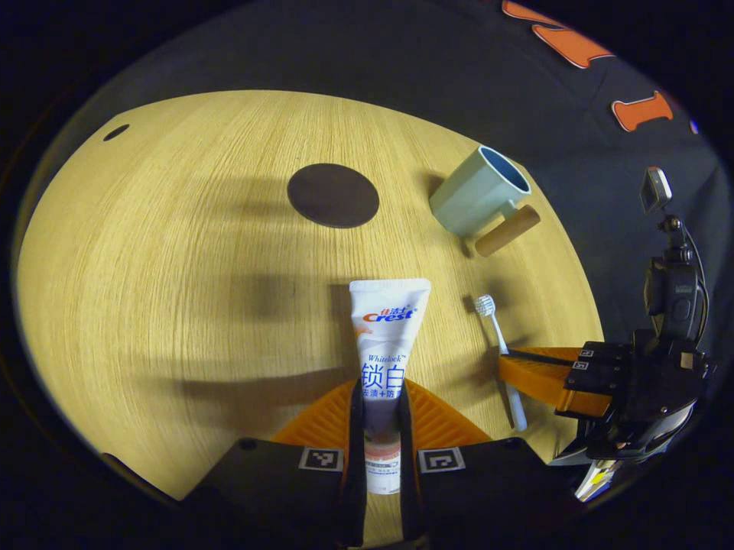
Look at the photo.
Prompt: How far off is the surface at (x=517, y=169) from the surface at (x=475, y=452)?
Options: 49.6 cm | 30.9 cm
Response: 30.9 cm

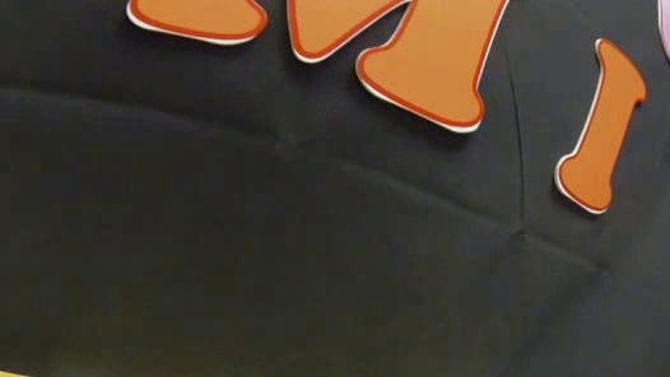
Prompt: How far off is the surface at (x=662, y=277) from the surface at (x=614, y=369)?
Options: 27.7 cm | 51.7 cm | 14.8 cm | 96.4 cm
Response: 27.7 cm

